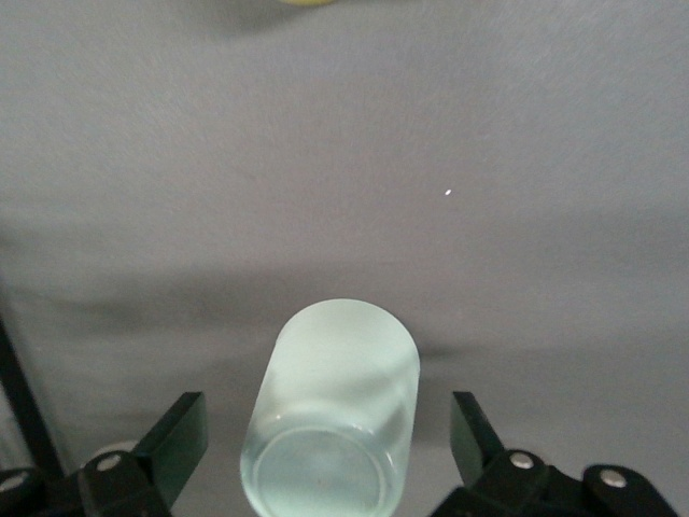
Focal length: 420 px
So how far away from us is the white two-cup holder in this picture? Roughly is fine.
not in this picture
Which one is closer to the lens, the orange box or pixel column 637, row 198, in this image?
not found
Depth reading at pixel column 289, row 431? Roughly is fine.
131 millimetres
